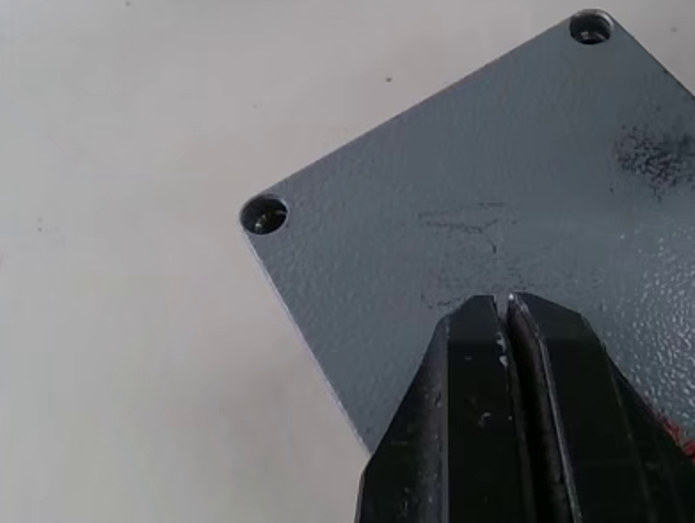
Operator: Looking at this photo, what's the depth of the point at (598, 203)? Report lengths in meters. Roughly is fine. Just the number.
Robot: 0.11
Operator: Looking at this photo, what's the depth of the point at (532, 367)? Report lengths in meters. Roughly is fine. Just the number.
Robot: 0.08
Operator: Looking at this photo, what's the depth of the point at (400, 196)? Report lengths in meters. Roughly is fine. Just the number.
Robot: 0.12
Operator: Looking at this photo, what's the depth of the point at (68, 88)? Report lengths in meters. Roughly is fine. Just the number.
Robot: 0.23
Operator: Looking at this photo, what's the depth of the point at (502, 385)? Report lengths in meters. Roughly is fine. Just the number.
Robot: 0.07
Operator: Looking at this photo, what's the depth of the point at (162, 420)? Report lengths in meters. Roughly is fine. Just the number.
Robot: 0.17
